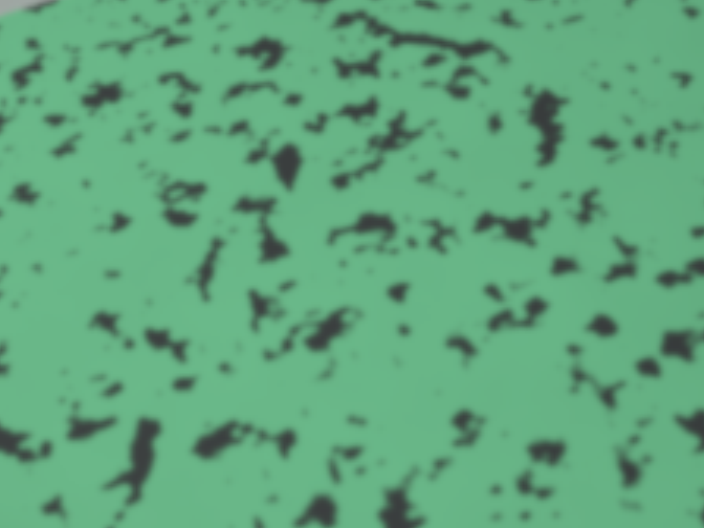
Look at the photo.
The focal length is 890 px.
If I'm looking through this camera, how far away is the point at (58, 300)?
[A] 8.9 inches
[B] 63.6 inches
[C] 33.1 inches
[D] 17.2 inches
A
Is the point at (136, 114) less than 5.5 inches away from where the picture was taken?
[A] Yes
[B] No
B
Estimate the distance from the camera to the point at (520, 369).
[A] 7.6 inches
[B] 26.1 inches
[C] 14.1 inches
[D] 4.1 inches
A
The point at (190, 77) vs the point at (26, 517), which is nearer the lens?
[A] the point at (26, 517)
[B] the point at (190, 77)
A
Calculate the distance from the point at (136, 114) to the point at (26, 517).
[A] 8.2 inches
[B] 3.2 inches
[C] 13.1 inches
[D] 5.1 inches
D
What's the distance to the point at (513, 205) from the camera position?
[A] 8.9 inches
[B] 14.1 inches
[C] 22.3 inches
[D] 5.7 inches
A
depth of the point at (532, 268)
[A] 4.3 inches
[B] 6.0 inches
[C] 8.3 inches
C
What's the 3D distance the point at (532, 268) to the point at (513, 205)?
0.9 inches
